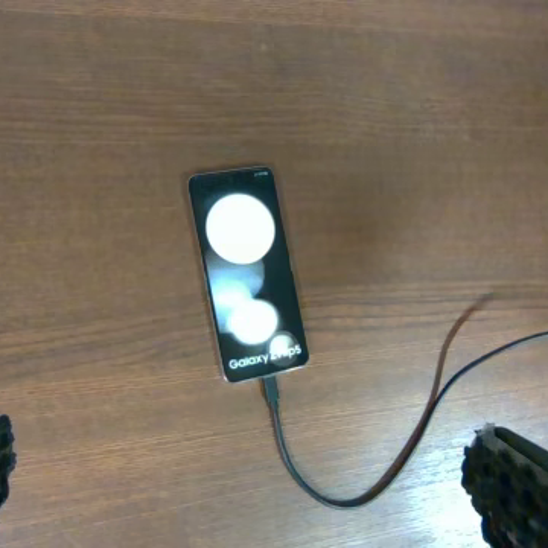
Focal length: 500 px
> What depth would a depth sensor at the camera report for the phone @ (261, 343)? Round it.
About 39 cm
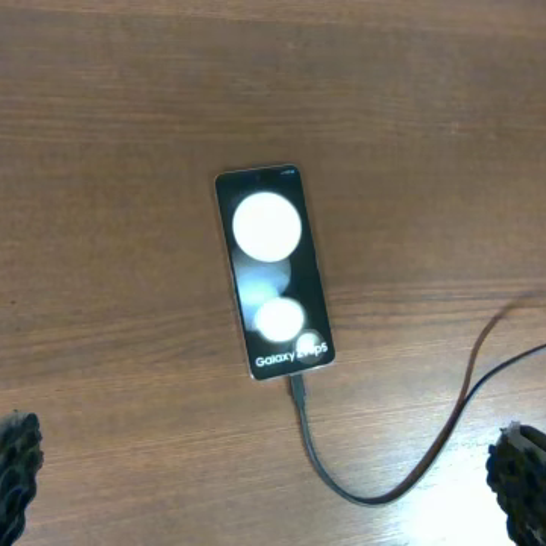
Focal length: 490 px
> What depth would a depth sensor at the camera report for the phone? Round it.
About 39 cm
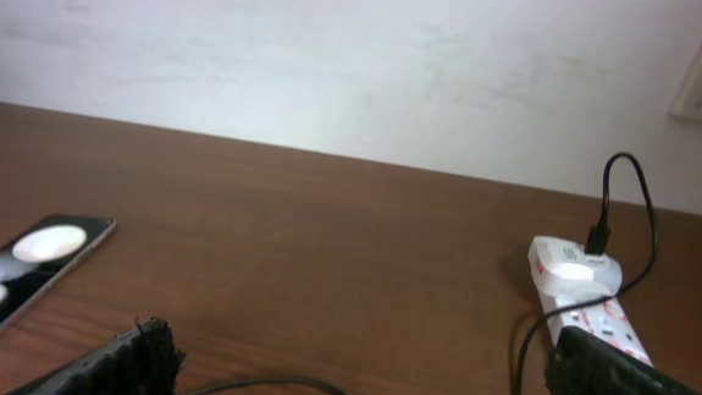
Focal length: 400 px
> What depth would a depth sensor at the camera report for the phone? Round it.
About 34 cm
